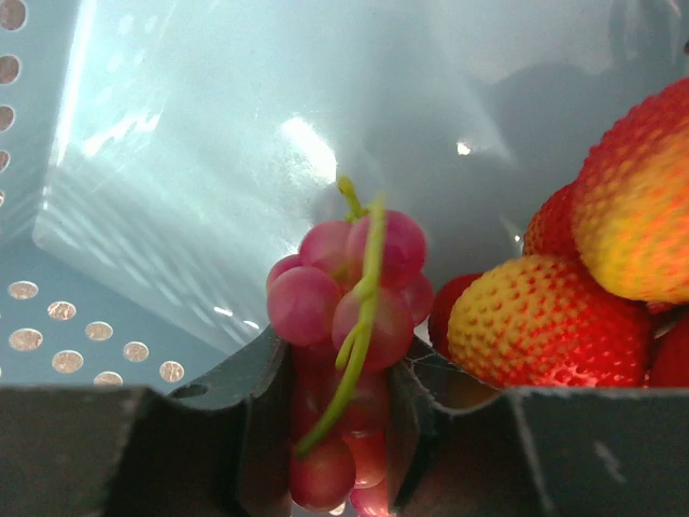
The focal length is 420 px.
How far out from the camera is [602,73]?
10.8 cm

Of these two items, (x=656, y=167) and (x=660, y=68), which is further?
(x=660, y=68)

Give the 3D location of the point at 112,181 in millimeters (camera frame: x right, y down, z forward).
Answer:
(-82, -28, 148)

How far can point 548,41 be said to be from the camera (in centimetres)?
10.7

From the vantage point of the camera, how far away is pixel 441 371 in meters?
0.086

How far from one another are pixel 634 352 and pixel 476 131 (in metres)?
0.070

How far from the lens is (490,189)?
0.127 metres

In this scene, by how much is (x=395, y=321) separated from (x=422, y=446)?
0.033 meters

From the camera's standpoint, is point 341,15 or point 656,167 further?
point 341,15

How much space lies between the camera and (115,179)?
0.148 m

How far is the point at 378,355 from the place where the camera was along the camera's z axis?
91 millimetres

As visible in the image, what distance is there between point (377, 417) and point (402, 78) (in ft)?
0.295

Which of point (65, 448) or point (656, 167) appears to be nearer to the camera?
point (65, 448)

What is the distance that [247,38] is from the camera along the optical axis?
0.388 feet

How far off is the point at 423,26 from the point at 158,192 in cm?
10.1

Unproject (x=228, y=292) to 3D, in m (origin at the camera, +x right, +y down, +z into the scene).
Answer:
(-0.045, 0.013, 0.163)

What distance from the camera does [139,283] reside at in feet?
0.555
